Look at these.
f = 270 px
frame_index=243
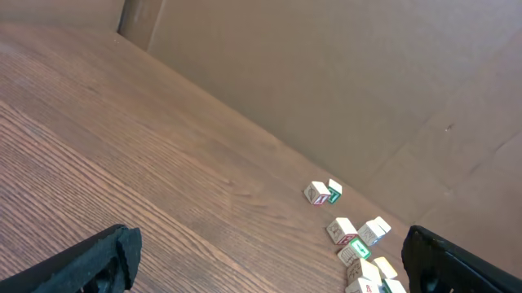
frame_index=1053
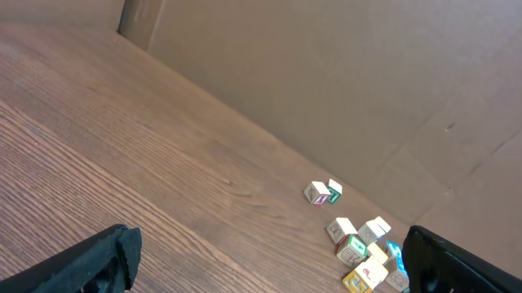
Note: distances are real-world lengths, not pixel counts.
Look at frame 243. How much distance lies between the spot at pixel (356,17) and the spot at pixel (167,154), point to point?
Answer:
About 44.3 cm.
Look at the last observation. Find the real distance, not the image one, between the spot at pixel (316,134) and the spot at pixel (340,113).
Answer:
About 7.4 cm.
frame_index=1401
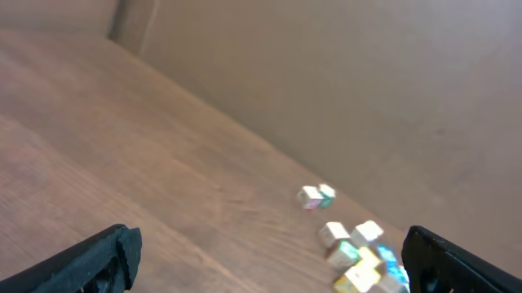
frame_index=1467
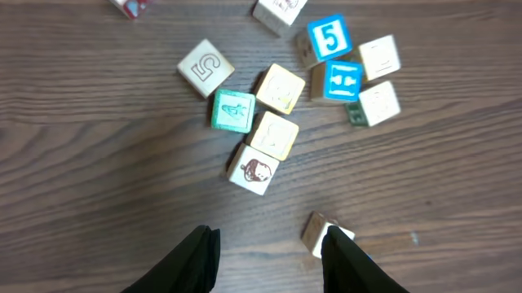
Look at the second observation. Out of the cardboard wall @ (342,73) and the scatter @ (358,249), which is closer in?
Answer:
The scatter.
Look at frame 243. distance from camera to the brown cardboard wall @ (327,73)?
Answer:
About 57.3 cm.
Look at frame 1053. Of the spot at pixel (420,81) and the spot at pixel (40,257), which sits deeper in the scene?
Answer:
The spot at pixel (420,81).
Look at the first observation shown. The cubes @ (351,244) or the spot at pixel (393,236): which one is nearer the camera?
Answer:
The cubes @ (351,244).
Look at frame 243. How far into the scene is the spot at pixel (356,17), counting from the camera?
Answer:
About 52.2 cm.
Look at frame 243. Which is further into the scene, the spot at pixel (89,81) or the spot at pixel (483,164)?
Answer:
The spot at pixel (483,164).
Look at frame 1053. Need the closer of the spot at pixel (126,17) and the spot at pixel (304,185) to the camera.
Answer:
The spot at pixel (304,185).
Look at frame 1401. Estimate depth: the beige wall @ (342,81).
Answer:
About 56.7 cm.
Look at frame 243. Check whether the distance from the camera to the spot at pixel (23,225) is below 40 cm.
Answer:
Yes.
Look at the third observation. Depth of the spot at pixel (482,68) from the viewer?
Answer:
About 49.0 cm.
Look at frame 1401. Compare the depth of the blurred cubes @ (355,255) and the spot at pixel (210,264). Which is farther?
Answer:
The blurred cubes @ (355,255).
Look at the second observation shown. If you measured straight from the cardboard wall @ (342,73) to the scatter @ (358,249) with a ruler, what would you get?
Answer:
About 35.7 cm.
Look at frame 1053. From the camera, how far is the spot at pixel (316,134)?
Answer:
About 62.4 cm.
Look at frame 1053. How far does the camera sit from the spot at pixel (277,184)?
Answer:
About 46.9 cm.
